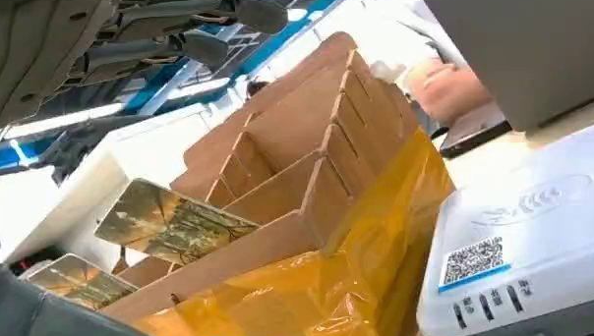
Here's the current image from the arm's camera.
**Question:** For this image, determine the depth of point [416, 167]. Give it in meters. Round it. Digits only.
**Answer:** 0.24

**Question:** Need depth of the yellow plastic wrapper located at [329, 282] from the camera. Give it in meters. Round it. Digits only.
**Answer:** 0.16

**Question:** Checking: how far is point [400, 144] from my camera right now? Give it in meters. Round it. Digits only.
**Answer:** 0.23

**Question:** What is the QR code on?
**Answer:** the white plastic device

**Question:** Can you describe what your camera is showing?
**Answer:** A tilted view of a brown holder with slotted dividers beside yellow plastic, with picture-printed flat pieces at its left, a white device with a QR code at the right, and dark gripper parts at the edge.

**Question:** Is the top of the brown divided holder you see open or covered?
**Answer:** open

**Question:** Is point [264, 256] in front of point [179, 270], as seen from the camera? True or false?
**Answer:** True.

